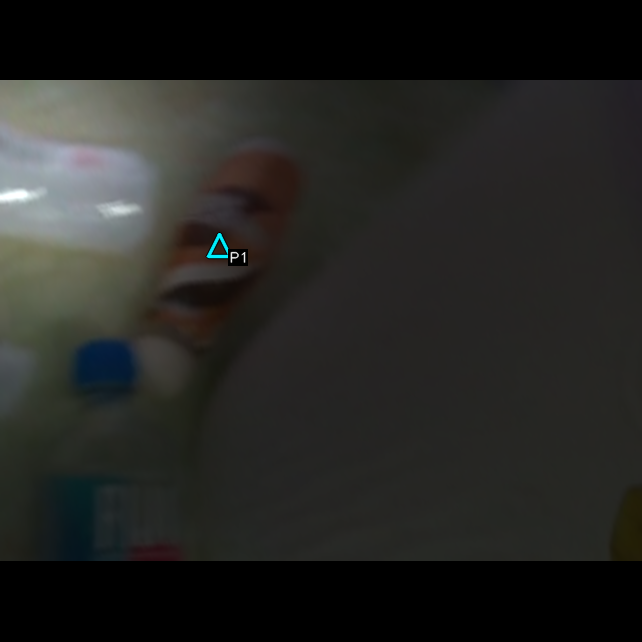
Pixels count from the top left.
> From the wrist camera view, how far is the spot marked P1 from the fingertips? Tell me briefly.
My estimate: 11.0 inches.
